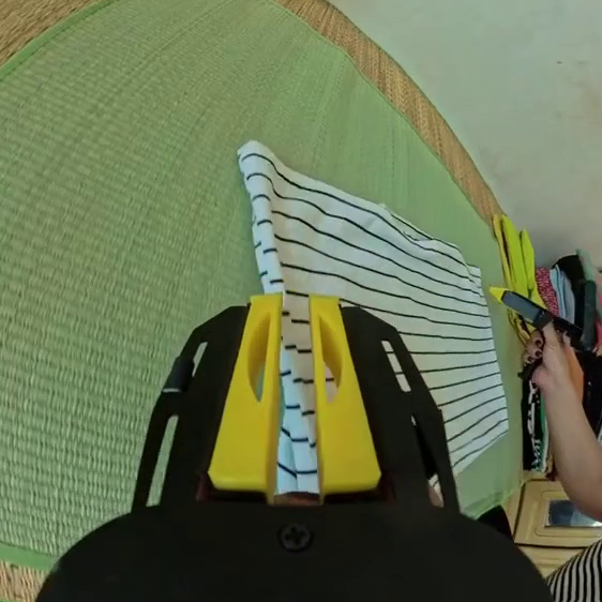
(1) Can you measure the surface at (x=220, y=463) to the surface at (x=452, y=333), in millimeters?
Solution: Somewhere around 418mm.
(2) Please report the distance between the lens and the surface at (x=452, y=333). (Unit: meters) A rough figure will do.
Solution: Estimated at 0.41m.
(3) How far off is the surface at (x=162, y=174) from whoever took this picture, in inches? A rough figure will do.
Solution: Roughly 8in from the viewpoint.
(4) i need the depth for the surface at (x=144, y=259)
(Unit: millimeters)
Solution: Close to 176mm.
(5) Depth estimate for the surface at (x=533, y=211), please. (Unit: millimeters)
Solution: I'd say 965mm.
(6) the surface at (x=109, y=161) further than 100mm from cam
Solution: Yes.
